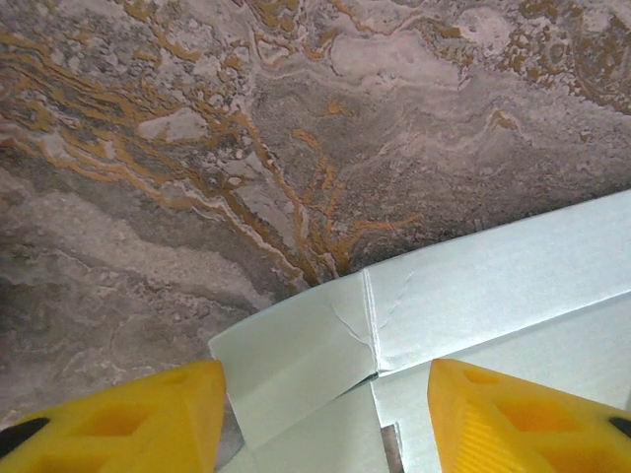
Checking the point at (166, 171) against the sheet at (493, 286), the farther from the camera turns out to be the sheet at (493, 286).
The point at (527, 313) appears at a camera distance of 126 millimeters.
From the camera's viewpoint, the closer of the point at (256, 139) and the point at (570, 146) is the point at (256, 139).
The distance from the camera to the point at (129, 225) comes out to 101 millimeters.
The distance from the camera to the point at (59, 317) comes out to 100 millimeters.
Relative to the camera, the point at (186, 293) sits at a depth of 106 millimeters.
